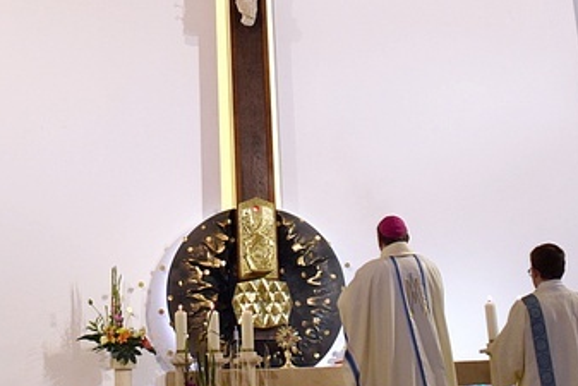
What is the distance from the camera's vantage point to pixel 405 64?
8.63m

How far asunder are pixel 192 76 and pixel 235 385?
12.6 feet

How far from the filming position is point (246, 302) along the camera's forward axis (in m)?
7.81

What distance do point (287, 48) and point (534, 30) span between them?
1.98 m

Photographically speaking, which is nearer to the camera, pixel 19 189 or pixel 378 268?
pixel 378 268

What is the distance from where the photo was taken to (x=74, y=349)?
7.81 meters

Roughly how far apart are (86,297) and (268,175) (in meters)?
1.54

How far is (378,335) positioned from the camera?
16.0 ft

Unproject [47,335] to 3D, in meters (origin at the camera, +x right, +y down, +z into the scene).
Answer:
(-1.68, 0.98, 7.80)

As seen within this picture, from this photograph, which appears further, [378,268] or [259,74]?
[259,74]

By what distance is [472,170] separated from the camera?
8559mm

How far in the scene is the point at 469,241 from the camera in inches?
333

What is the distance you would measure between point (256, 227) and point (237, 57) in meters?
1.26

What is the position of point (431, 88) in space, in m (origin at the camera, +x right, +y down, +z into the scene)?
(1.10, -0.81, 8.62)

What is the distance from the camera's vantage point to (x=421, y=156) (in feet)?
28.0

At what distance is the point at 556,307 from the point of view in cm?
429

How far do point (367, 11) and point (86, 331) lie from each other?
10.6 ft

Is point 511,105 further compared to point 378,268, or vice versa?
point 511,105

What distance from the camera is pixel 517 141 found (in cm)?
863

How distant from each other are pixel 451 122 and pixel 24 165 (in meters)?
3.22

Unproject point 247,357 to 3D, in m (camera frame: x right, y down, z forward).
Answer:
(-0.18, 0.70, 4.87)
